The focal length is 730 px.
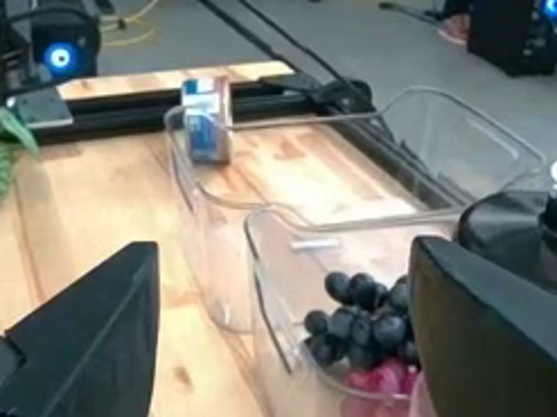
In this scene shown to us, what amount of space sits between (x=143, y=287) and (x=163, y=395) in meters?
0.390

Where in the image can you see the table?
(195,397)

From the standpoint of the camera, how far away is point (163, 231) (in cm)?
62.7

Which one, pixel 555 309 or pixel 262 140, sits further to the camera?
pixel 262 140

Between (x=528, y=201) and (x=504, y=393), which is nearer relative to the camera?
(x=504, y=393)

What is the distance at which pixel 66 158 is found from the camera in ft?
2.432

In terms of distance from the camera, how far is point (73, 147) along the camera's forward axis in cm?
76.4

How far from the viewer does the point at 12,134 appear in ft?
2.308

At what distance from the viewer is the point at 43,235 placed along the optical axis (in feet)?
1.994

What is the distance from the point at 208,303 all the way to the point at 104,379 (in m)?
0.467

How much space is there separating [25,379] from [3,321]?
1.573 ft

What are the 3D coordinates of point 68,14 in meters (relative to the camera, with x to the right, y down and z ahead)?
(-0.671, -0.619, 2.257)

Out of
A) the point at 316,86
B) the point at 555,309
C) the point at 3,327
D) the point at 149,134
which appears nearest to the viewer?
the point at 555,309

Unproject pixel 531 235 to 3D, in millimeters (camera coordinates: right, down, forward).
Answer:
(79, 8, 237)

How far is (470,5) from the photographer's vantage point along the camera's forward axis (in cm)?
375.7

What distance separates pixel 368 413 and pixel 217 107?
435 millimetres

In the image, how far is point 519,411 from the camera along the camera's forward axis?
78 millimetres

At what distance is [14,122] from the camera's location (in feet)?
2.245
